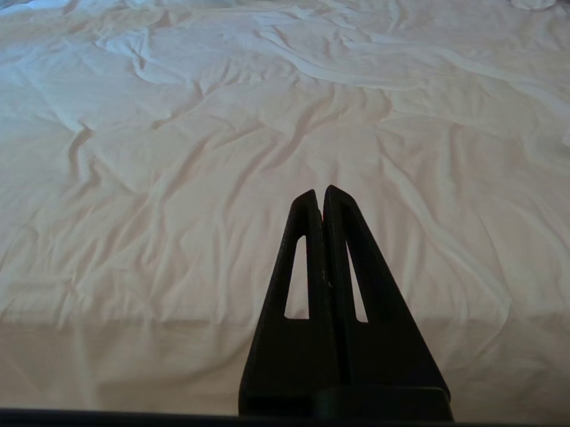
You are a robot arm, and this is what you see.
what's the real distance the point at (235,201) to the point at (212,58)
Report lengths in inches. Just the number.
17.2
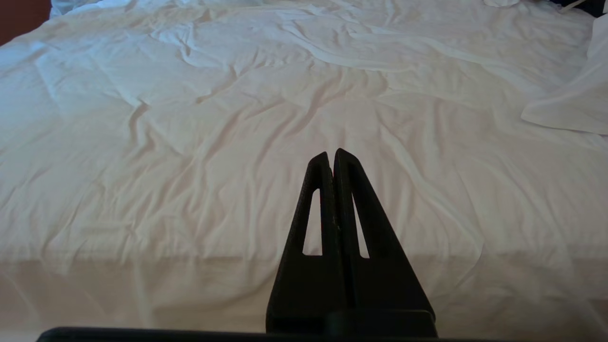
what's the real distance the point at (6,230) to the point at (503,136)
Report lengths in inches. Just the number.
27.1
